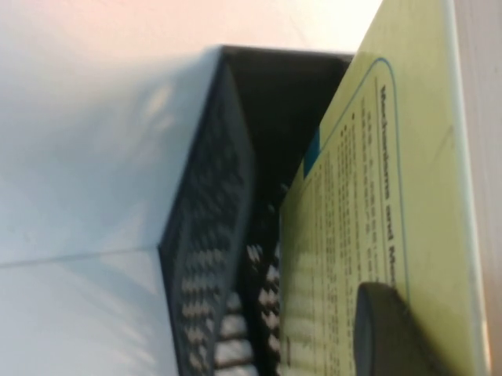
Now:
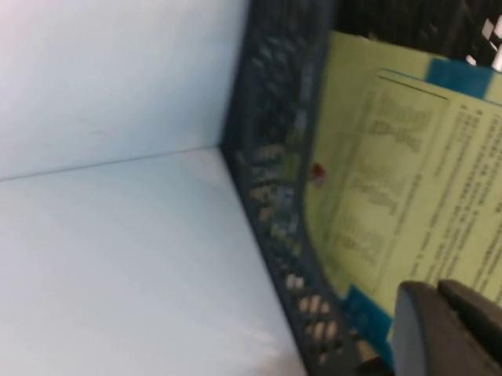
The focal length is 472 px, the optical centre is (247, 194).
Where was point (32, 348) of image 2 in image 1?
out of view
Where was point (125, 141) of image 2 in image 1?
[32, 245]
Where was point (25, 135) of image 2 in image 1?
out of view
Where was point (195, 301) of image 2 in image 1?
out of view
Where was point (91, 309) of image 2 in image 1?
out of view
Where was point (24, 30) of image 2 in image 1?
out of view
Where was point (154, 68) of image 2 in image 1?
[63, 190]
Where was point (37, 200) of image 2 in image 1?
out of view
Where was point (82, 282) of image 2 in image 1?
out of view
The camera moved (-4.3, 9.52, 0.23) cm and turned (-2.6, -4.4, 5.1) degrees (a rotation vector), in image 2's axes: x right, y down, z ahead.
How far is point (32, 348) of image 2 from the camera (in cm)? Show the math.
Same point in image 1: out of view, so can't triangulate
Depth by eye ~ 37.8 cm
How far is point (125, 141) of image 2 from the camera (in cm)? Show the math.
Same point in image 1: (32, 245)
Lens distortion: small
Without the rotation = (32, 245) rotated by (2.6, 4.4, -5.1) degrees = (79, 239)
Shift in y = 239 - 141 = 98 px
Pixels from centre = 239 - 194 = 45 px
Depth = (focal length * move down - pixels from centre * move ahead) / shift = (472 * 9.52 - 45 * 0.23) / 98 = (4493.44 - 10.35) / 98 = 4483.09 / 98 = 45.7 cm
